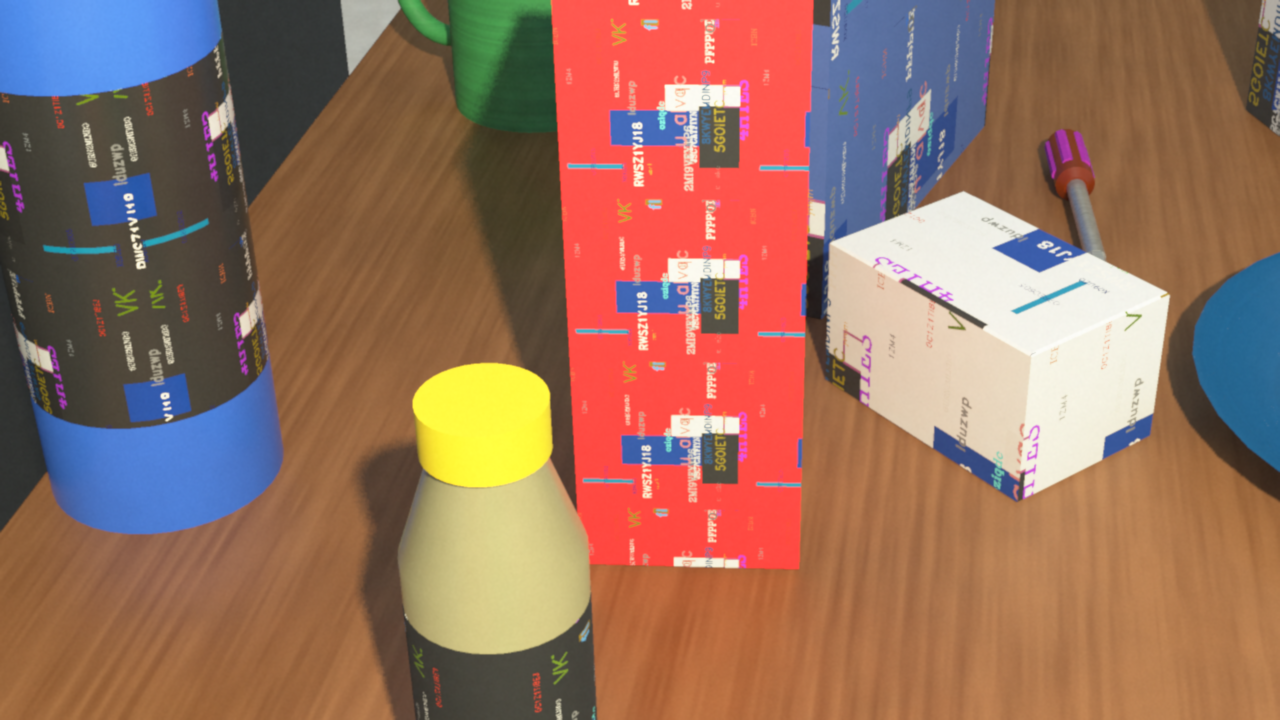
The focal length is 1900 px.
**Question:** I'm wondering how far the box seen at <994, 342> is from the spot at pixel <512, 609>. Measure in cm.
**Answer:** 22.5 cm.

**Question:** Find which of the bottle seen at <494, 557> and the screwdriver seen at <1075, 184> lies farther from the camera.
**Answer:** The screwdriver.

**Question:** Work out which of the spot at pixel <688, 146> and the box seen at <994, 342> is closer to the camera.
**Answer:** The spot at pixel <688, 146>.

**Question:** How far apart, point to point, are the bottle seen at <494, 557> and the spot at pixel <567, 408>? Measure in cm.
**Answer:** 24.3 cm.

